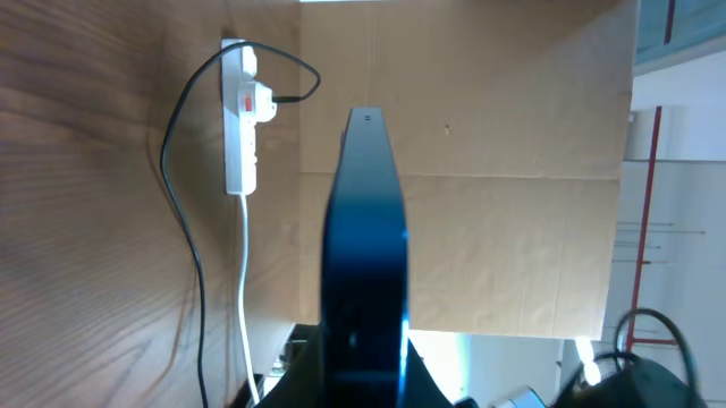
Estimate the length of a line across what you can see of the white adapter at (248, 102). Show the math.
Physical size ≈ 20.0 cm
Edges: (246, 46), (252, 190)
Size in pixels = √((252 − 246)² + (190 − 46)²) = 144 px
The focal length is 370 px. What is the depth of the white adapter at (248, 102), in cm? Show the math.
Distance from the camera = focal length × physical size ÷ size in pixels = 370 × 20.0 ÷ 144 = 51.4 cm
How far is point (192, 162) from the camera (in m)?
0.422
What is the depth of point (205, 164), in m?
0.456
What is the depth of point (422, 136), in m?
0.904
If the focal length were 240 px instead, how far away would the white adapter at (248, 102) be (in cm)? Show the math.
Distance from the camera = focal length × physical size ÷ size in pixels = 240 × 20.0 ÷ 144 = 33.3 cm
